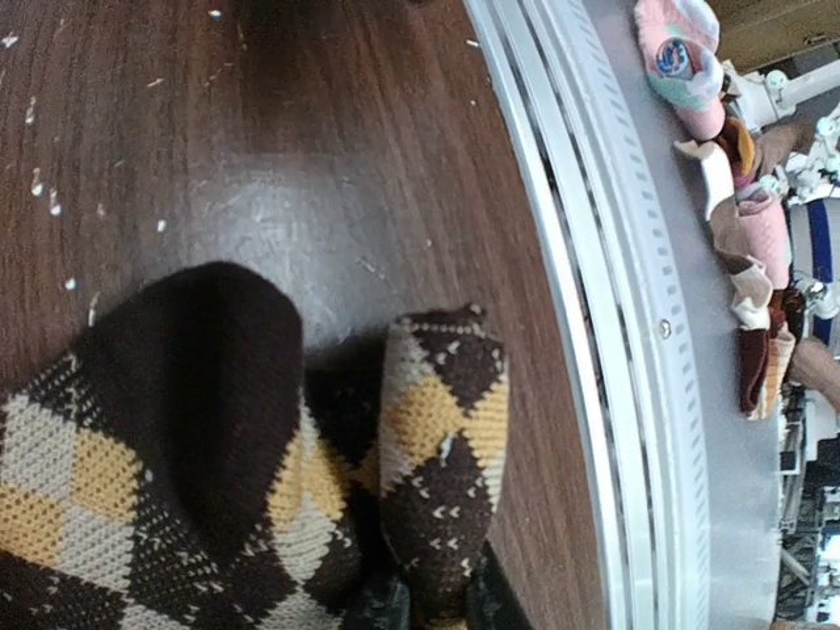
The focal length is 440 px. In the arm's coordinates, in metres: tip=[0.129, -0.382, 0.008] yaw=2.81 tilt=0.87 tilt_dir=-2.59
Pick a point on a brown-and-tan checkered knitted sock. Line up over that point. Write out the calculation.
Brown-and-tan checkered knitted sock: pixel (193, 482)
Where the gripper would land: (413, 548)
Offset right in the image ≈ -0.054 m
Offset up in the image ≈ 0.021 m
Image right, in the arm's axes = (cos(yaw), sin(yaw)) = (cos(2.81), sin(2.81)) = (-0.946, 0.326)
Image up, in the arm's axes = (-sin(yaw), cos(yaw)) = (-0.326, -0.946)
Move = offset right × image right + offset up × image up = -0.054 × (-0.946, 0.326) + 0.021 × (-0.326, -0.946) = (0.044, -0.037) m
New position = tip + move = (0.129, -0.382) + (0.044, -0.037) = (0.173, -0.419) m
Length of the move = √(0.044² + (-0.037)²) = 0.057 m
Lined up before the move (within 0.02 m)? 0.057 ≥ 0.02, so no
